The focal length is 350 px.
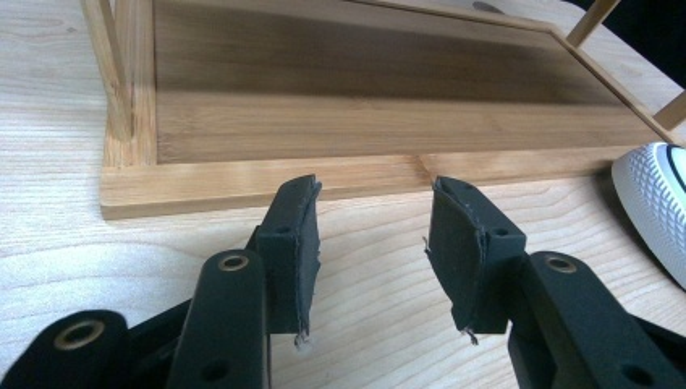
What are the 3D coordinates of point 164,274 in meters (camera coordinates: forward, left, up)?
(0.131, 0.067, -0.030)

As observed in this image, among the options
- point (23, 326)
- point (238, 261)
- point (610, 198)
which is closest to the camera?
point (238, 261)

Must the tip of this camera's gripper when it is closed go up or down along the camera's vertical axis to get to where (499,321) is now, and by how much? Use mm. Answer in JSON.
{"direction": "down", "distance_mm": 23}

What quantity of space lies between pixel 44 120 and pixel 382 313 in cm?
17.1

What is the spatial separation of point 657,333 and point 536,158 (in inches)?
7.69

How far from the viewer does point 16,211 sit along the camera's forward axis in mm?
129

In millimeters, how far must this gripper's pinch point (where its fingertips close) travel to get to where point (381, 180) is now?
70

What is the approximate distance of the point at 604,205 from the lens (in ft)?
0.797

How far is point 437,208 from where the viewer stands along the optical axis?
3.96 inches

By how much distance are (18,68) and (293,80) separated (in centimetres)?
13.6

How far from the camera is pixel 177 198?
0.141 meters

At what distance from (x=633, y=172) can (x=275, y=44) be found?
24.9 cm

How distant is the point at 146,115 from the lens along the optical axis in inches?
6.37

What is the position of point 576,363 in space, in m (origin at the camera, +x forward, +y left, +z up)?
(0.051, -0.034, -0.025)

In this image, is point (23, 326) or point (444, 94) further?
point (444, 94)

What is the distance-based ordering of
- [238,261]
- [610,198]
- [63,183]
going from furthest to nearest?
[610,198] > [63,183] > [238,261]

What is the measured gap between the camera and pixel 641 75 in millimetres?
431

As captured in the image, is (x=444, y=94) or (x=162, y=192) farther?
(x=444, y=94)

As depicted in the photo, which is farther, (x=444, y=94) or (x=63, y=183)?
(x=444, y=94)

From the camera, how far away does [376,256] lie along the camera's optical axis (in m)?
0.163

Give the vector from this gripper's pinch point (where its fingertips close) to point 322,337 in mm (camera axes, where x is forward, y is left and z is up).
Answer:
(21, 18, -48)

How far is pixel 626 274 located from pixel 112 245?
26.8cm

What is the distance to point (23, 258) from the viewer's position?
0.121 metres

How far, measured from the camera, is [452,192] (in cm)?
9.4

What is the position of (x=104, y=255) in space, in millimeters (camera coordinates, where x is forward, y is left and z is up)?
(129, 88, -23)

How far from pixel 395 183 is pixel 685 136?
0.370m

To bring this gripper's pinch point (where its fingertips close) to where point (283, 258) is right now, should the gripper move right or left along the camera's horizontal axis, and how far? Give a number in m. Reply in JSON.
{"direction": "left", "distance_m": 0.023}
